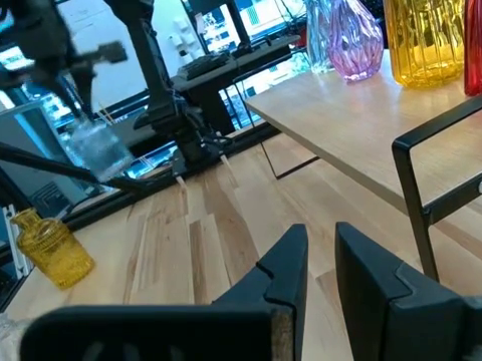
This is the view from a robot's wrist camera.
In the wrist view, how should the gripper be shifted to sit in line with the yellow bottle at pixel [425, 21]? right: 3.6 inches; up: 3.3 inches
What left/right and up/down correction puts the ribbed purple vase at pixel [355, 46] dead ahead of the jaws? right: 2.4 inches; up: 2.7 inches
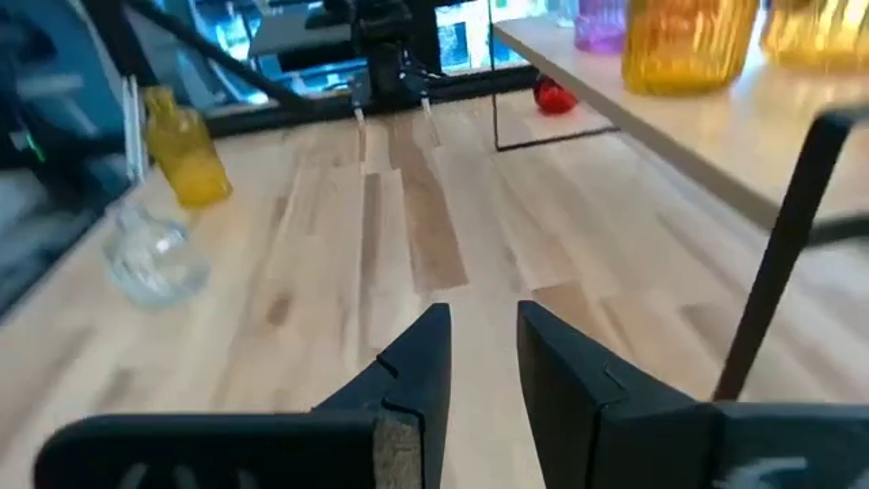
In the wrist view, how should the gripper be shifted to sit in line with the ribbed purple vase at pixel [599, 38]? right: 4.0 inches; up: 3.3 inches
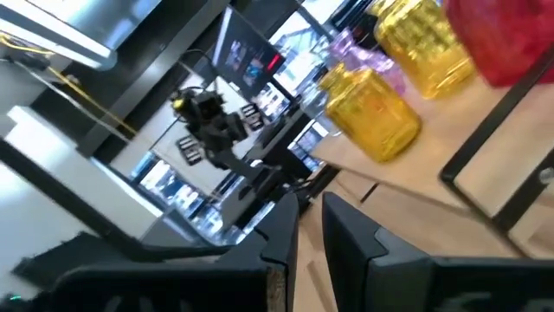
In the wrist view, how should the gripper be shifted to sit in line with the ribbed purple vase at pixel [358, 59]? right: 3.4 inches; up: 1.8 inches
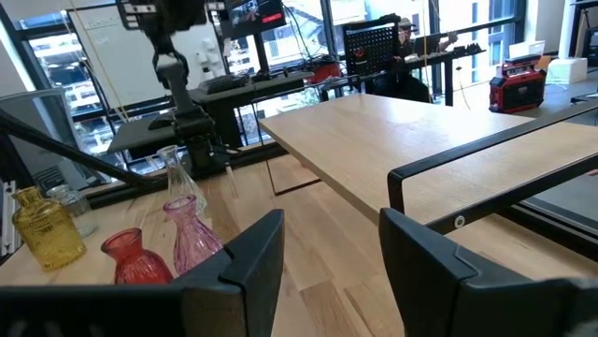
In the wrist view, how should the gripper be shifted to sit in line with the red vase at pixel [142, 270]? left: 6.7 inches; down: 5.5 inches
